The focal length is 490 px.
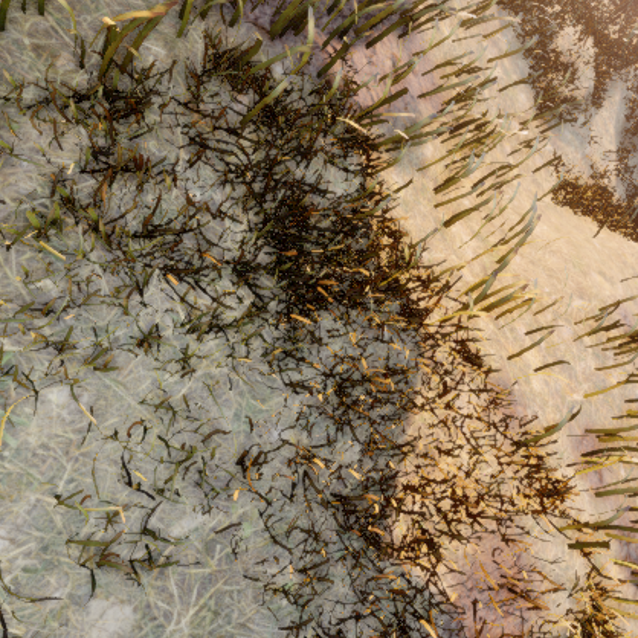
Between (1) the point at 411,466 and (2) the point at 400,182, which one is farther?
(2) the point at 400,182

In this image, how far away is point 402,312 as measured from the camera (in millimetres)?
6163

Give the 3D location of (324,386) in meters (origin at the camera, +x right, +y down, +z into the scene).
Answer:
(0.09, 0.72, 5.47)

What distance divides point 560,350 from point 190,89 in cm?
645

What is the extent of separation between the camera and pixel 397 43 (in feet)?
24.3

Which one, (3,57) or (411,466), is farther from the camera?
(411,466)

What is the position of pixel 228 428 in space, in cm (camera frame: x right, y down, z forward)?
(-80, 98, 478)

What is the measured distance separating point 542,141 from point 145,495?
10377mm

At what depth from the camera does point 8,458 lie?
3535 millimetres

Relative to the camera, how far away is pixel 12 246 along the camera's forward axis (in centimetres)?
368

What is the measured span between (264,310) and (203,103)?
7.02ft

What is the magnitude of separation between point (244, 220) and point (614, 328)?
684cm

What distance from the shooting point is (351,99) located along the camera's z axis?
6.26 m

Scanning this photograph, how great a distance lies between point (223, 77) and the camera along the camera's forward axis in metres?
5.07

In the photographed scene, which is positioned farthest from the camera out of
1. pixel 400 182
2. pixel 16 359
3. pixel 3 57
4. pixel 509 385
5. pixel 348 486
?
pixel 400 182

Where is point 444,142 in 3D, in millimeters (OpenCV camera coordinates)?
(2272, -3171, 8282)

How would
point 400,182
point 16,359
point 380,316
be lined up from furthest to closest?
1. point 400,182
2. point 380,316
3. point 16,359

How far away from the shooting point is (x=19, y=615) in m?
3.53

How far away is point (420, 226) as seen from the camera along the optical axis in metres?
7.04

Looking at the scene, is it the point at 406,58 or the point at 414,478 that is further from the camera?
the point at 406,58

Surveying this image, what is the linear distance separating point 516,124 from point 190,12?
8.36 m

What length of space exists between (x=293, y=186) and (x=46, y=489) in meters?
3.30

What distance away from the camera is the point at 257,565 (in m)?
4.56
